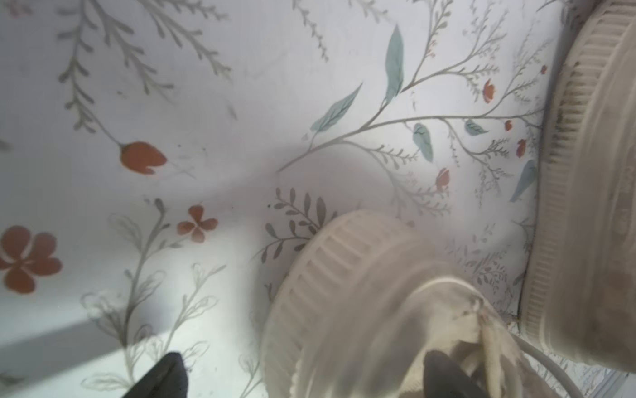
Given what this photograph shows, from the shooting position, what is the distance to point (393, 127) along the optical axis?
0.421ft

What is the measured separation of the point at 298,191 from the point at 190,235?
3.9cm

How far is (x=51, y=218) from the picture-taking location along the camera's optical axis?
77 millimetres

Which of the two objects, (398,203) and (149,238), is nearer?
(149,238)

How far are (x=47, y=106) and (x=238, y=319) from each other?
0.082m

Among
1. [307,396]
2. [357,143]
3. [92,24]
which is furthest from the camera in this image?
[357,143]

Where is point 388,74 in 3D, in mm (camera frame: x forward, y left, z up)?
(121, -28, 47)

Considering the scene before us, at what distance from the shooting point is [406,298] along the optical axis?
0.098 metres

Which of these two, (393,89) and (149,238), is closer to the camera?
(149,238)

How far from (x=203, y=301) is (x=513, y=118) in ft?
0.582

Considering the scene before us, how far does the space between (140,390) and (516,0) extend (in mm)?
209

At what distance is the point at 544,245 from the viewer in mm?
218

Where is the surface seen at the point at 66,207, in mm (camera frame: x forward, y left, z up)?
(78, 66, -2)

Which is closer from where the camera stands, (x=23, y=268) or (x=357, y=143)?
(x=23, y=268)

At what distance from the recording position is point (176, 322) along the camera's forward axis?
9.9 centimetres

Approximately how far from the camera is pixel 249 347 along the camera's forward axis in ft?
0.379

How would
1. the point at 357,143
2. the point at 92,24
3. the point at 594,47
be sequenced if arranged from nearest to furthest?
the point at 92,24, the point at 357,143, the point at 594,47

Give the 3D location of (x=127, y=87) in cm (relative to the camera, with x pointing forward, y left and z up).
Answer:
(8.0, 5.1, 2.8)

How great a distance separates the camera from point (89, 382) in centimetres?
9.0

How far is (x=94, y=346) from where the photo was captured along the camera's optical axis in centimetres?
8.8

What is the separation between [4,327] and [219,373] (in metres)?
0.064

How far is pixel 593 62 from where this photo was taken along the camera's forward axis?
0.179m

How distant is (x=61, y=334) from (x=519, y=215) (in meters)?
0.227
